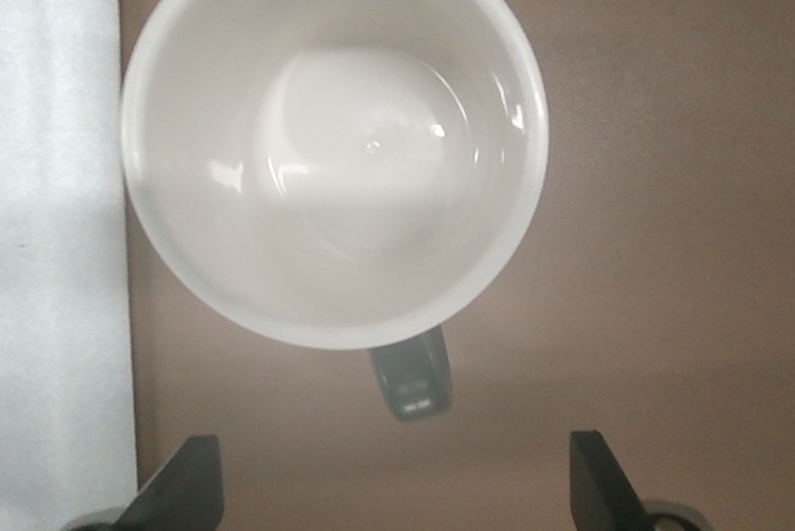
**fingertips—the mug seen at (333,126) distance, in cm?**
10.8 cm

